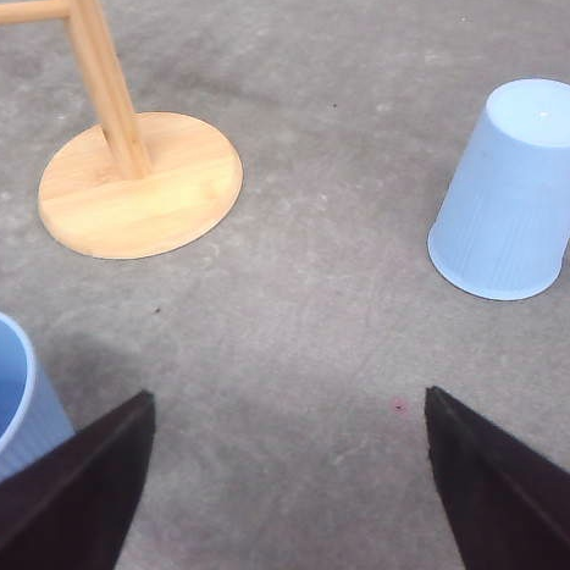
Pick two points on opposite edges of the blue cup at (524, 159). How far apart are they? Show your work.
Actual size ≈ 12.7 cm
Edges: (479, 296), (551, 80)
Size in the image = sqrt((551 - 479)^2 + (296 - 80)^2) = 228 px
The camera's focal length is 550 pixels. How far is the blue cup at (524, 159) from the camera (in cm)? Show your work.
Depth = focal length * actual size / size in the image = 550 * 12.7 / 228 = 30.6 cm
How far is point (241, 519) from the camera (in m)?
0.271
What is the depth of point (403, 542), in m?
0.261
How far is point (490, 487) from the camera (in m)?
0.092
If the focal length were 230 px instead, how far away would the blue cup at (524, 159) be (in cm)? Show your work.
Depth = focal length * actual size / size in the image = 230 * 12.7 / 228 = 12.8 cm
